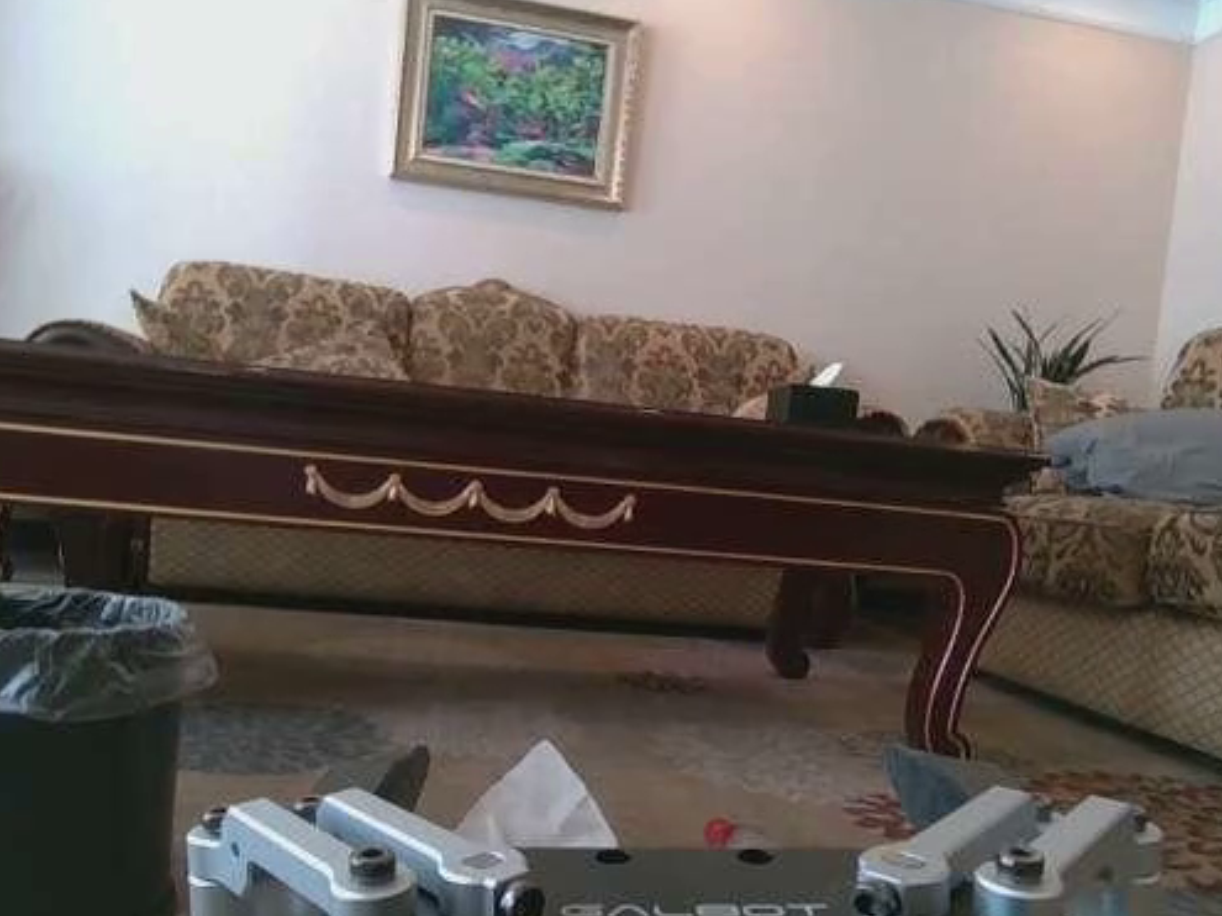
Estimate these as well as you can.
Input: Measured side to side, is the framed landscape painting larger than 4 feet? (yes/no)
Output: no
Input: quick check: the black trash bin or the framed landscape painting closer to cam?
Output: the black trash bin
